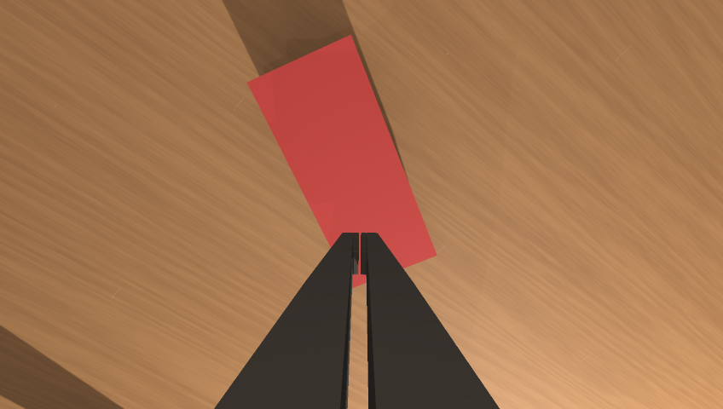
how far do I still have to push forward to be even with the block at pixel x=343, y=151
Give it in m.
0.06 m along the approach axis.
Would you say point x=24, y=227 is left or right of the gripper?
Left, I think.
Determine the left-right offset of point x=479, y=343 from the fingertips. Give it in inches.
Something like 4 in right.
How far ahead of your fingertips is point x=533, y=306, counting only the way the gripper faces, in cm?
It's 11 cm.
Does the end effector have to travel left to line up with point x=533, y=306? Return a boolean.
False
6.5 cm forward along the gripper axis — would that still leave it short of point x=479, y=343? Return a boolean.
True
